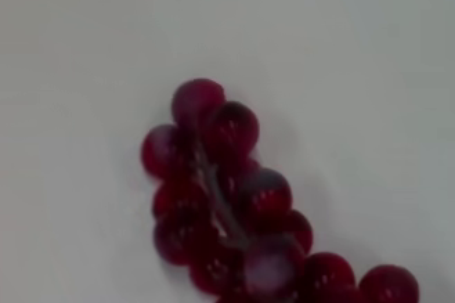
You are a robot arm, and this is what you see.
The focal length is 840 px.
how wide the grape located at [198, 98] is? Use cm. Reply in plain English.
The width of the grape located at [198, 98] is 1.6 centimetres.
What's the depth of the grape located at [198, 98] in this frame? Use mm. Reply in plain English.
In this image, the depth of the grape located at [198, 98] is roughly 247 millimetres.
